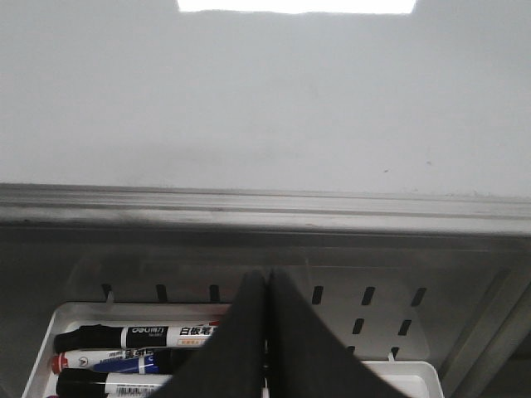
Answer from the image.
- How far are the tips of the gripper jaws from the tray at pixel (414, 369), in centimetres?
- 30.9 cm.
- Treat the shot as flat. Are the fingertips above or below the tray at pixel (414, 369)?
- Above.
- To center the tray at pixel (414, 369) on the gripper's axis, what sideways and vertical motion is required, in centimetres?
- 13.2 cm to the right, 20.8 cm down.
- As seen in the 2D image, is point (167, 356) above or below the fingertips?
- Below.
